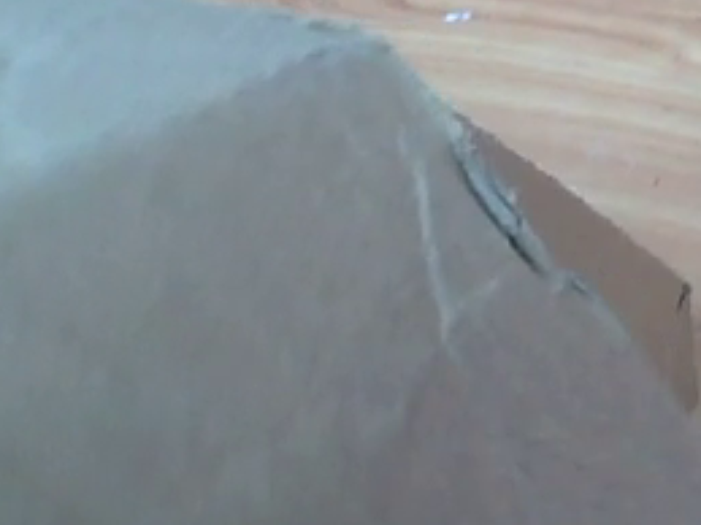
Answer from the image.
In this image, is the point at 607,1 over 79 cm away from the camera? no
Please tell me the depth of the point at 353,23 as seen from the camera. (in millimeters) 395 mm
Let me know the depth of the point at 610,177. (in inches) 13.2 in
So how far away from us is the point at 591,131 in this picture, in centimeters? 34.4 cm
